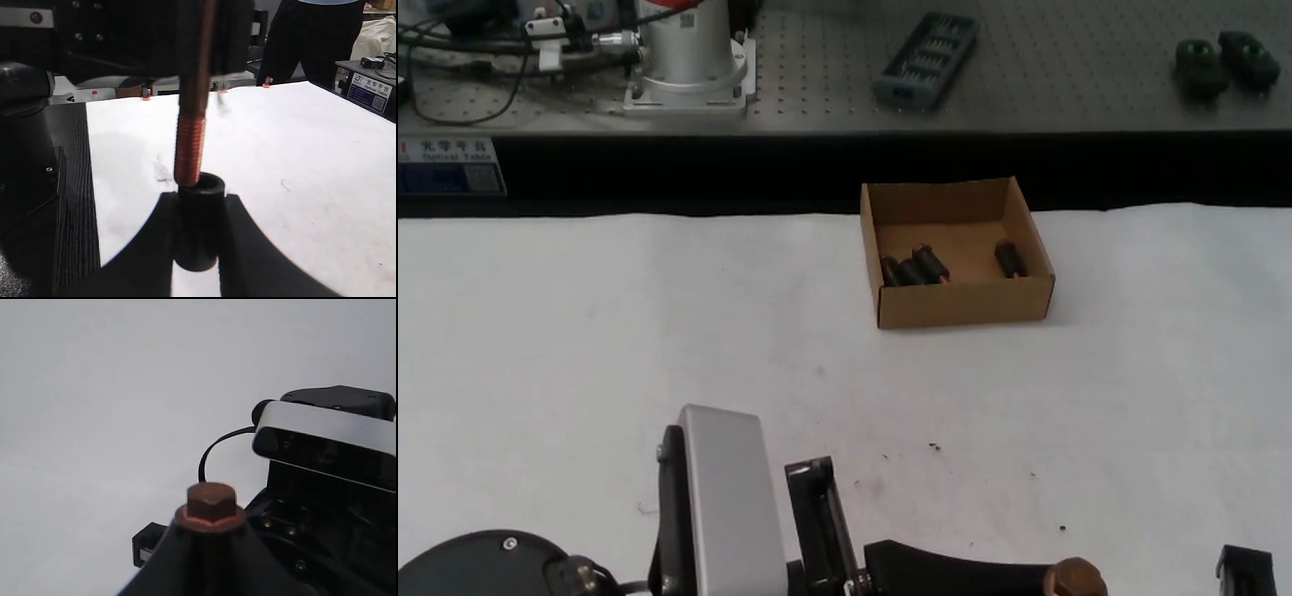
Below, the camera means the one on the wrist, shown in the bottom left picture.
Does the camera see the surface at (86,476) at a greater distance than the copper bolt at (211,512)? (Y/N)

Y.

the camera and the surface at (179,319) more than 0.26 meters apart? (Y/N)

Y.

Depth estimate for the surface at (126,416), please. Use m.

About 0.702 meters.

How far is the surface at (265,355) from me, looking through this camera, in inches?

About 23.8 inches.

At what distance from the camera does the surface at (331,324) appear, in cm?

About 56.4 centimeters.

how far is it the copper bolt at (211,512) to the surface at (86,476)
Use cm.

About 70.5 centimeters.

